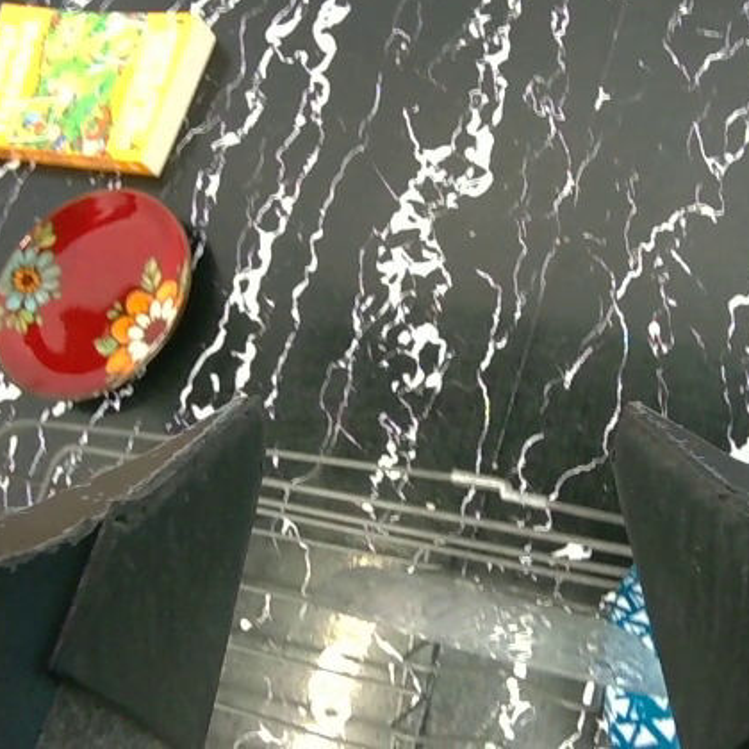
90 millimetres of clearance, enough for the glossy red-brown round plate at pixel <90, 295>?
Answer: no
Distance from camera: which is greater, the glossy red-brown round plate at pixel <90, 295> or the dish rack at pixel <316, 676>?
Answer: the glossy red-brown round plate
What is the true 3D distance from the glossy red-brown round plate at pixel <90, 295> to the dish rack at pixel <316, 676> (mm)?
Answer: about 303 millimetres
